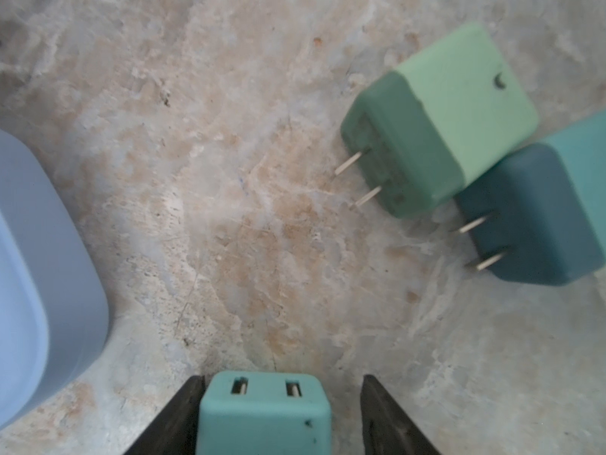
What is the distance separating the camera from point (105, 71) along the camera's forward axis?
97 millimetres

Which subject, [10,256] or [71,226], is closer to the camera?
[10,256]

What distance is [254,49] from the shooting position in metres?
0.105

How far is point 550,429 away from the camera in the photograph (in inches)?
4.26

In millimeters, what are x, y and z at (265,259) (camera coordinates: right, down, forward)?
(-15, 12, 99)

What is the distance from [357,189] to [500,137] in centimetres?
4.4

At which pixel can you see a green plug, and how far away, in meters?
(449, 118), 0.083 meters

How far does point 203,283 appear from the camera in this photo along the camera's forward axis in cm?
9.5

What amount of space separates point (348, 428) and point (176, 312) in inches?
3.12

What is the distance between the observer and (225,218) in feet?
0.321

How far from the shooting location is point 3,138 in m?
0.078

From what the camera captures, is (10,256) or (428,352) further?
(428,352)

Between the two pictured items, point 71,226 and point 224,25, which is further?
point 224,25

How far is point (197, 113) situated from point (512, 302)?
0.474 feet

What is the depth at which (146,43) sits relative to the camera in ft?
0.327

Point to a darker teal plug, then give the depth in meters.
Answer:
(571, 197), 0.085 meters

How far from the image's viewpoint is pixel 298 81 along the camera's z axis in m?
0.107

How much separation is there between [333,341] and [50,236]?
0.103 metres

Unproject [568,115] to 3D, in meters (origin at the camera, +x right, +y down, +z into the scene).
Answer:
(0.107, -0.042, 0.120)
